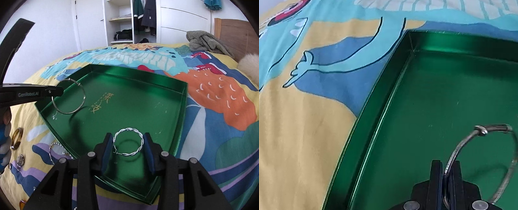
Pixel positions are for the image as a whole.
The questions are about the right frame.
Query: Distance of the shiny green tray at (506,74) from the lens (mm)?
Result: 194 mm
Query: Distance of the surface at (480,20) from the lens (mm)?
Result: 257 mm
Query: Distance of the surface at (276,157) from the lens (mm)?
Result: 208 mm
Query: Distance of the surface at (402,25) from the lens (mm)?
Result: 299 mm
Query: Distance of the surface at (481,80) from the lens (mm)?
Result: 199 mm
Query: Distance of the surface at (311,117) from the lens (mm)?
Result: 225 mm
